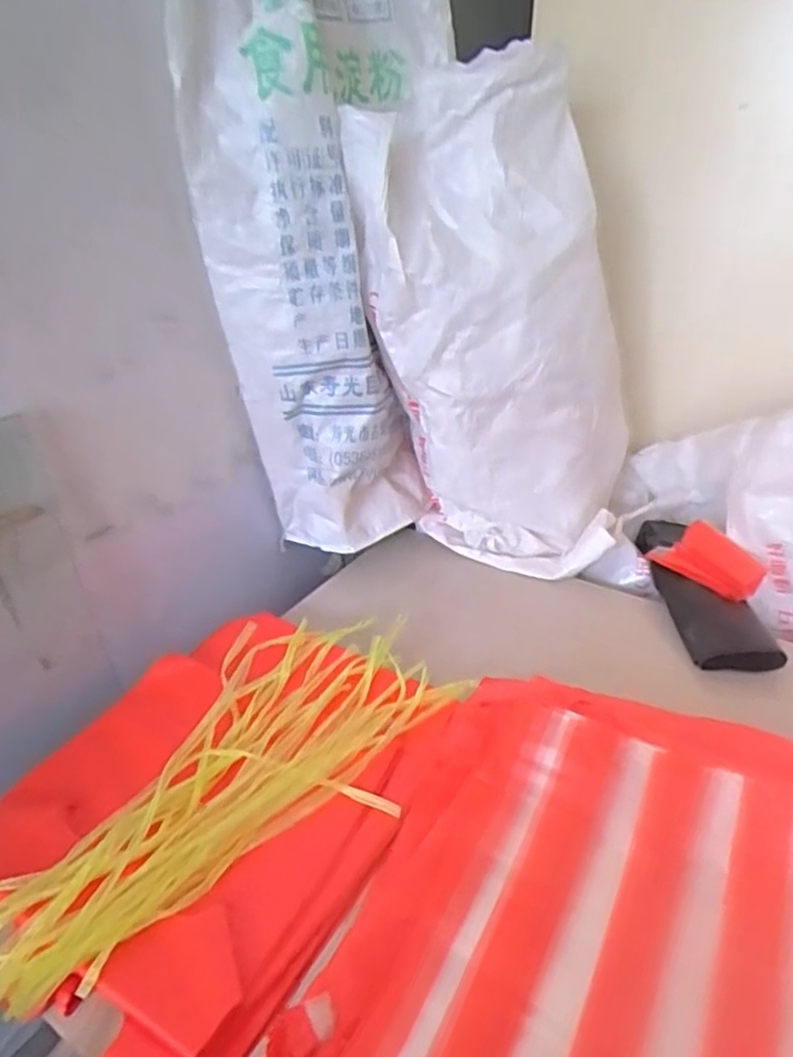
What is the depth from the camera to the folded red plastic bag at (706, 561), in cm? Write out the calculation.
Edge pixels: (655, 547), (752, 596)
Physical size parallel to the image plane: about 15.1 cm
Apparent size = sqrt((752 - 655)^2 + (596 - 547)^2) = 109 px
Focal length: about 700 px
Depth = focal length * physical size / apparent size = 700 * 15.1 / 109 = 97.0 cm
